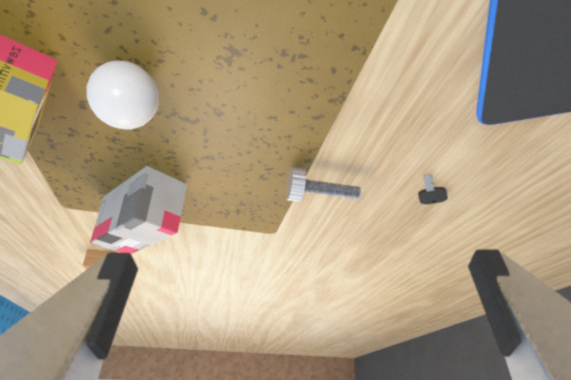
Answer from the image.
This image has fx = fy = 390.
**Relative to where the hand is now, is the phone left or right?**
right

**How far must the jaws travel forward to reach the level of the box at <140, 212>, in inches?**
6.3

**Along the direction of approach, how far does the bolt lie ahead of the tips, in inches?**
7.0

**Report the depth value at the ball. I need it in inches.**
8.6

